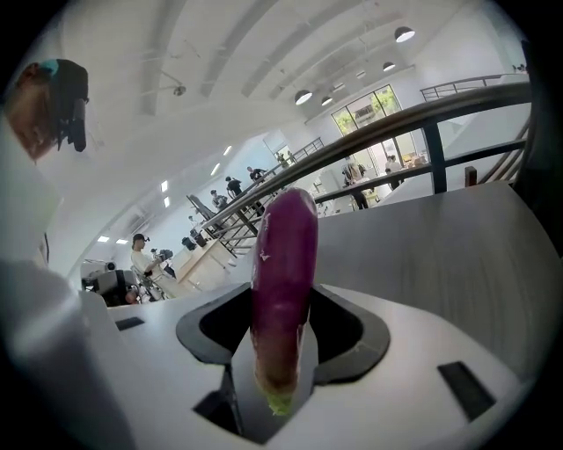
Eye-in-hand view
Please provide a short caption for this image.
Gripper holding an eggplant in a bright workspace
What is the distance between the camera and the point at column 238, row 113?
3.04m
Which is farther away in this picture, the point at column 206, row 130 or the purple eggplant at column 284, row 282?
the point at column 206, row 130
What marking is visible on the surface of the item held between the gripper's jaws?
Its glossy skin bears small pale marks or highlights.
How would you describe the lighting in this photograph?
The interior is brightly lit by daylight from the windows and by ceiling lights.
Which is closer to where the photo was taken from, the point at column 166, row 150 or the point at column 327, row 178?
the point at column 166, row 150
